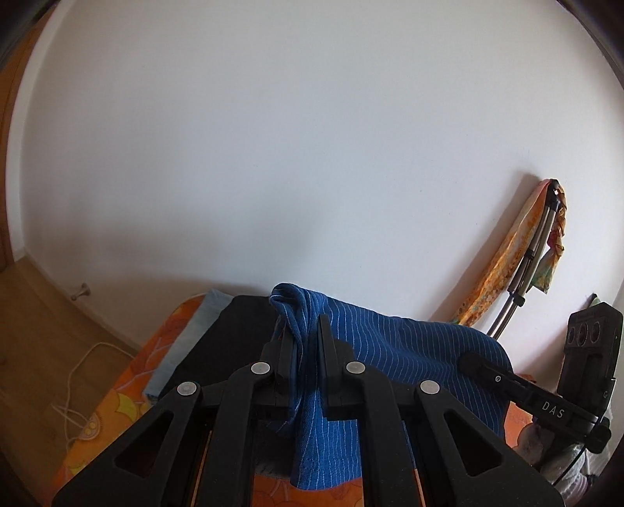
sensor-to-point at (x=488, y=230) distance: 0.385 m.
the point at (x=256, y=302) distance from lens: 0.402 m.
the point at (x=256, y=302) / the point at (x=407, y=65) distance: 0.496 m.
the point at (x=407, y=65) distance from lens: 0.284 m.
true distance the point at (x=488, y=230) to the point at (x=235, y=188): 0.498 m.
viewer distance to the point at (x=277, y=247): 0.434 m.
